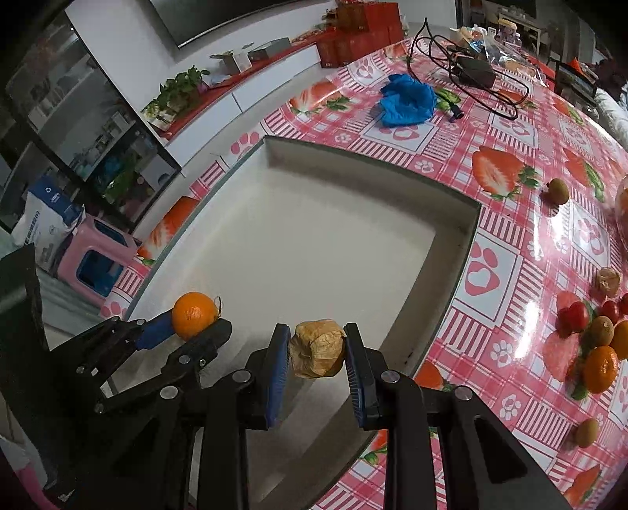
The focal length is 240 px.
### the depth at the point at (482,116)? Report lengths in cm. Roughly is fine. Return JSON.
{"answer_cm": 21}

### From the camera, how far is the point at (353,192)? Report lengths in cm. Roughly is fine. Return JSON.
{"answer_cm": 20}

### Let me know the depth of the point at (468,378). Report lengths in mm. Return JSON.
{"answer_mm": 121}

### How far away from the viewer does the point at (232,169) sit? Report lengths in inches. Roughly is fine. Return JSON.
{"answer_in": 8}

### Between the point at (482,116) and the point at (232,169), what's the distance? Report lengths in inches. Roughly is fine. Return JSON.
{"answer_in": 12}

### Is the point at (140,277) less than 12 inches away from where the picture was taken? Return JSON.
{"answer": true}

